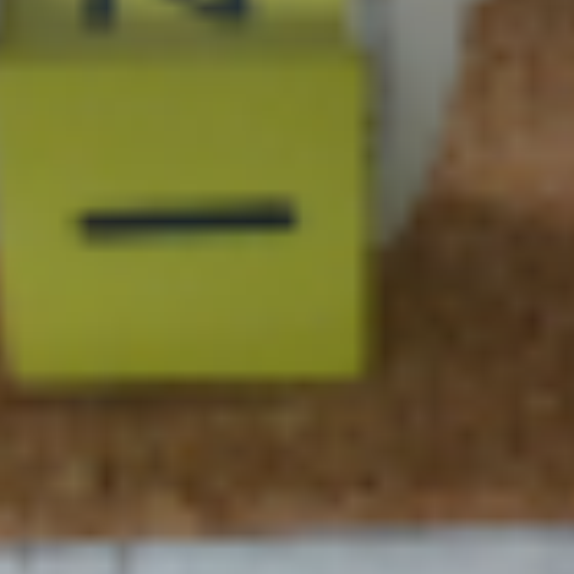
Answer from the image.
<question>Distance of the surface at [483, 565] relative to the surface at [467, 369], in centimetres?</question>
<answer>Roughly 2 centimetres.</answer>
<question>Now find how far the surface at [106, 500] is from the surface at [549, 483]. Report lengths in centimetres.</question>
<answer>About 4 centimetres apart.</answer>
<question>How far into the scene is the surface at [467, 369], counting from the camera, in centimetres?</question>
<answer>Estimated at 16 centimetres.</answer>
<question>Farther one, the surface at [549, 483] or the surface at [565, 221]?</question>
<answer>The surface at [565, 221] is more distant.</answer>
